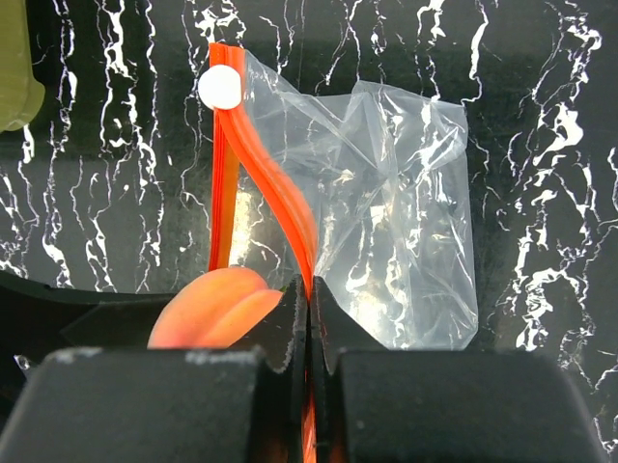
Question: Distance of the spot at (x=333, y=224) from the lens in cm?
Answer: 37.3 centimetres.

Question: Distance of the spot at (x=389, y=344) from the lens in cm?
Answer: 39.0 centimetres.

Question: Distance of the spot at (x=410, y=80) from the lens in cm?
Answer: 35.3 centimetres.

